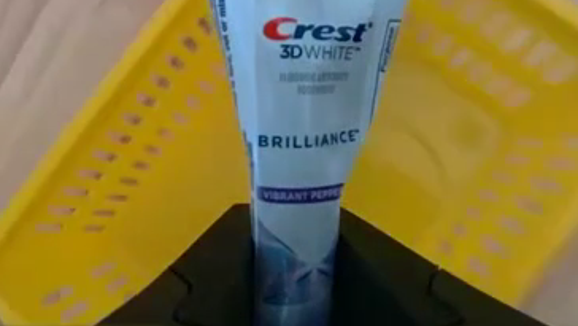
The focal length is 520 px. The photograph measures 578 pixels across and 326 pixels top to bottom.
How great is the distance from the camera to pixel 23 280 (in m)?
0.136

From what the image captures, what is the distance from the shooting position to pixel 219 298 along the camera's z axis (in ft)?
0.222

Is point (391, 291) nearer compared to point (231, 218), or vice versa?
point (391, 291)

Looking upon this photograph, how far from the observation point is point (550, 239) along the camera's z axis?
0.129 metres

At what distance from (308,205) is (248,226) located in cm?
1.7

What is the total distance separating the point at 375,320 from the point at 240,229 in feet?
0.095

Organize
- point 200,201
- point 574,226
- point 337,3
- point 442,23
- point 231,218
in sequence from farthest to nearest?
point 200,201 → point 442,23 → point 574,226 → point 231,218 → point 337,3

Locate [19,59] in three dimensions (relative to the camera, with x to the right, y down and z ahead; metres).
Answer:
(-0.107, -0.041, 0.194)

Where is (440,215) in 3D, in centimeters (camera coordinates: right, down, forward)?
(5.1, 1.7, 17.9)

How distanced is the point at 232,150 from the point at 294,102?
0.106 meters

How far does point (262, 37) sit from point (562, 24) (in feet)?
0.294

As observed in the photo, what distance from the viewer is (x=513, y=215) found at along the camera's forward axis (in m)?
0.151

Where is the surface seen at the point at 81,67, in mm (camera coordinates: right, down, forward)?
(-81, -37, 192)

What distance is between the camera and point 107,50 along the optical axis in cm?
19.2

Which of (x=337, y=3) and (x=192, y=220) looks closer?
(x=337, y=3)

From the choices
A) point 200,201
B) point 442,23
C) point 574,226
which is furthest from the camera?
point 200,201

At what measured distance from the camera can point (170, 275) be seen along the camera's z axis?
2.89 inches

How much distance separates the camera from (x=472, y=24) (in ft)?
0.478

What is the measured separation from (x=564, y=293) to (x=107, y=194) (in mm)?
152

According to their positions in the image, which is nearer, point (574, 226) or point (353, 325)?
point (353, 325)

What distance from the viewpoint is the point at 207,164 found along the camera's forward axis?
0.176 metres

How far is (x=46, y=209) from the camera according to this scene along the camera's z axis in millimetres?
135
